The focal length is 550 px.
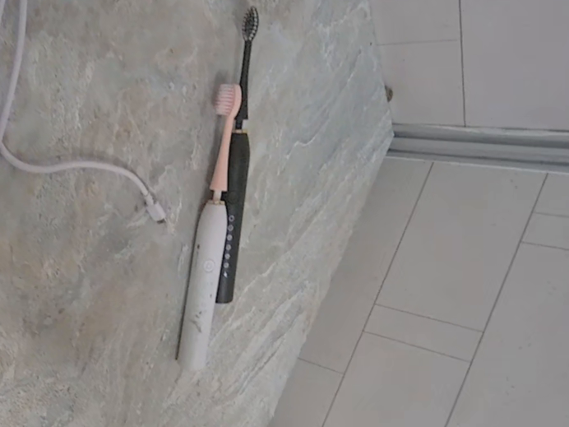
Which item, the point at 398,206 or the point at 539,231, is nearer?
the point at 539,231

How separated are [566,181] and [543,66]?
16.8 centimetres

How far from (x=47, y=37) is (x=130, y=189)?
4.60 inches

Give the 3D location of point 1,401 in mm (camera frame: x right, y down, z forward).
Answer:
(-168, 107, 299)

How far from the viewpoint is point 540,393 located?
718mm

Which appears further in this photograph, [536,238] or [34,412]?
[536,238]

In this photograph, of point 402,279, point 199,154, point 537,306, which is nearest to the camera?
point 199,154

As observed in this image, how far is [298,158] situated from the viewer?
616 millimetres

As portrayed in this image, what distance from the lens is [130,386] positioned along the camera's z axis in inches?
16.67

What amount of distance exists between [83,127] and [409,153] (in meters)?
0.605

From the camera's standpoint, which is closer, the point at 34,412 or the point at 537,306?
the point at 34,412

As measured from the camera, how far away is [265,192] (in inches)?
22.15

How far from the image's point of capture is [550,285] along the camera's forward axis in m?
0.774

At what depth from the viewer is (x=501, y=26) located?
688mm

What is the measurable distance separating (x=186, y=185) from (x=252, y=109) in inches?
3.94

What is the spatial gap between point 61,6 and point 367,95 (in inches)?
18.94

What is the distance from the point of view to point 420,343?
2.521 feet

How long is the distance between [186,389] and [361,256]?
395 millimetres

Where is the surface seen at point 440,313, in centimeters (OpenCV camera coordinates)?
(17.6, 12.1, 78.2)

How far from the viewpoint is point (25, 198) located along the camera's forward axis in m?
0.296

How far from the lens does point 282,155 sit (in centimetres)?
58.2

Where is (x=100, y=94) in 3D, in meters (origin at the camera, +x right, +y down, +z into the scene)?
(-0.110, -0.070, 0.341)

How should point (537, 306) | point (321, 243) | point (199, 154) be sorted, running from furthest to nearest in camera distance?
point (537, 306)
point (321, 243)
point (199, 154)
